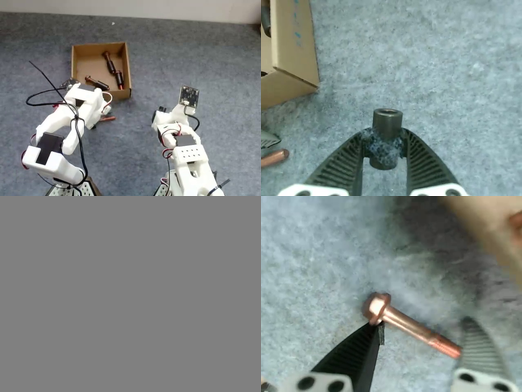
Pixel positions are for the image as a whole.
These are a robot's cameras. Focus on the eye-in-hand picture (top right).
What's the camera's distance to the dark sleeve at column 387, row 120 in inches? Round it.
4in

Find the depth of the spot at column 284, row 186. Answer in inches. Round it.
7in

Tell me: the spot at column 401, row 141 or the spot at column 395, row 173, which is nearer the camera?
the spot at column 401, row 141

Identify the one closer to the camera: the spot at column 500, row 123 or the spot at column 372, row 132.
the spot at column 372, row 132

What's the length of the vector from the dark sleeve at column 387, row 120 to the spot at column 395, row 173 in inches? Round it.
3in

